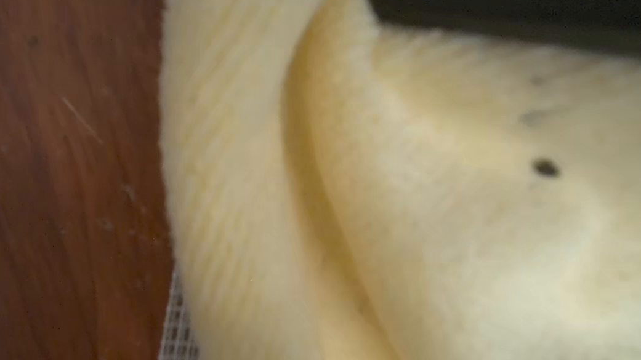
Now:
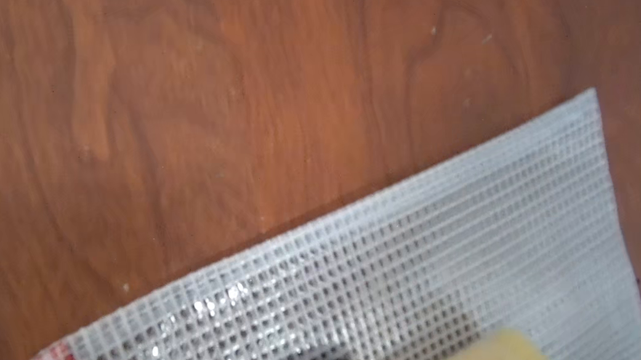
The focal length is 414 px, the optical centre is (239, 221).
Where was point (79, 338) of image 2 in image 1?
moved
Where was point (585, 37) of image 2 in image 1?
out of view
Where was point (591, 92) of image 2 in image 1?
out of view
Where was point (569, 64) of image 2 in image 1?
out of view
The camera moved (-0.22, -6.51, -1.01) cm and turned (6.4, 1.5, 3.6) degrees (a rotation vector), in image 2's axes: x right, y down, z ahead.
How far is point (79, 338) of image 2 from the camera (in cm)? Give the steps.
Match in image 1: it moved, so can't triangulate
Depth ≈ 8.9 cm
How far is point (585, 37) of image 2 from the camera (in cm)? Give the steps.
Match in image 1: out of view, so can't triangulate
Depth ≈ 12.8 cm
